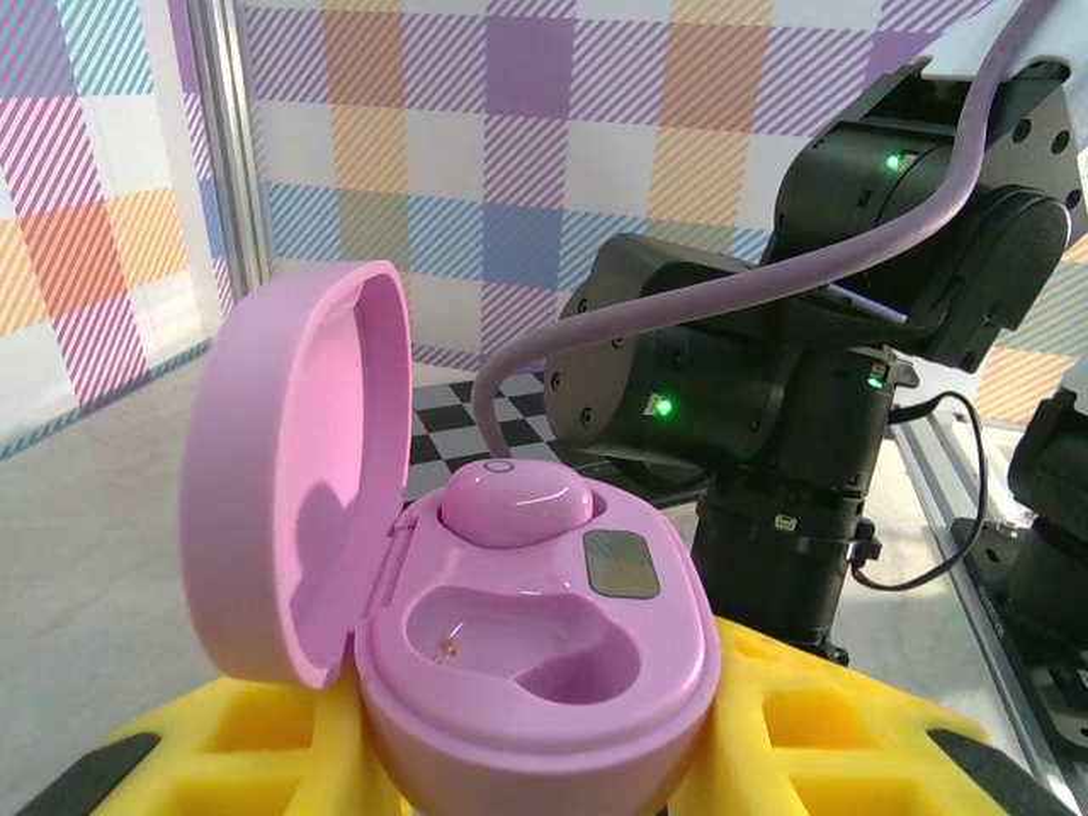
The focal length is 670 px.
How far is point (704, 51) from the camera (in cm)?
60.4
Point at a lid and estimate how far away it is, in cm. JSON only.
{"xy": [303, 526], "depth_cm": 7.9}
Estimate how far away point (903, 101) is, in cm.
22.6
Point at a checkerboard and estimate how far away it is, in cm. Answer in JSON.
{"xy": [447, 441], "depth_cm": 50.1}
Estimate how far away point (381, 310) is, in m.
0.09
